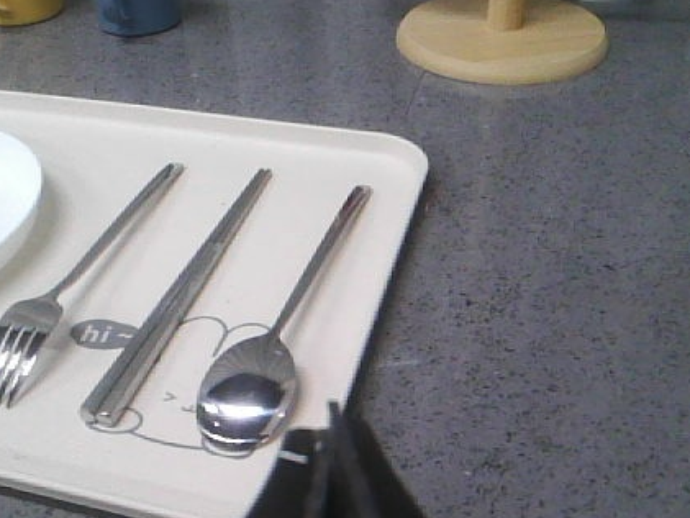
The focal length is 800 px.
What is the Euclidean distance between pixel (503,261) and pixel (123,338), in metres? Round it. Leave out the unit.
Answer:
0.18
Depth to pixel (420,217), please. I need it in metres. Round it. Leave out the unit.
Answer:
0.42
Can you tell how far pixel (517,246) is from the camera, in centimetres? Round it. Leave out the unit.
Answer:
39
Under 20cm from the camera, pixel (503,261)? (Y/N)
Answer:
N
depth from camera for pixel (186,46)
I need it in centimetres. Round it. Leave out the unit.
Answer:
60
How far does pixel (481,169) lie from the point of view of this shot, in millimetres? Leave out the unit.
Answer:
454
